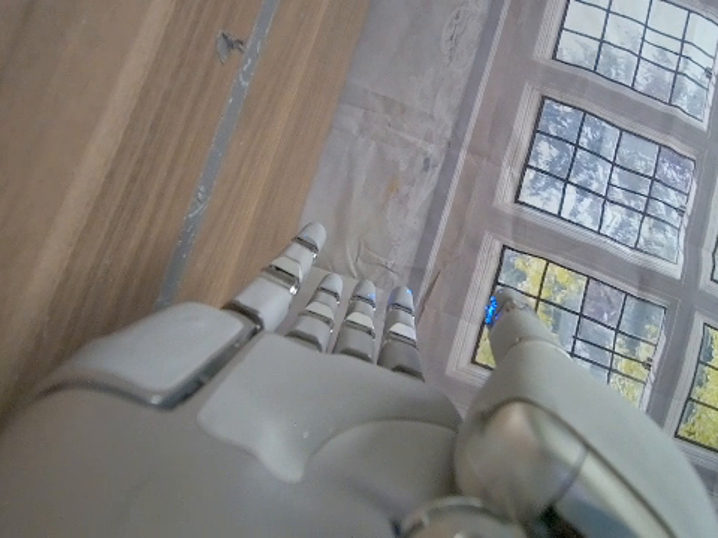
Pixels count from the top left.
point (287, 69) distance from viewpoint = 299 mm
point (545, 198) distance to camera = 481 mm
range point (597, 305) to point (473, 59) = 393 mm
straight-line distance point (615, 287) to point (531, 114) = 270 mm
